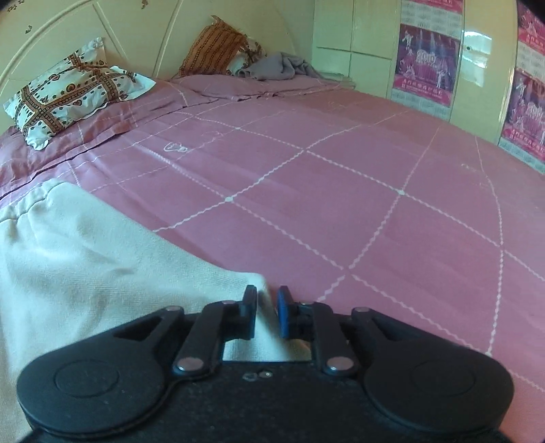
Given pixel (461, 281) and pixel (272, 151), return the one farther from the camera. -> pixel (272, 151)
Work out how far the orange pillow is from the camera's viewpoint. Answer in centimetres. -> 82.5
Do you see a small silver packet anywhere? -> No
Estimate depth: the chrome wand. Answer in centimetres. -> Can't see any chrome wand
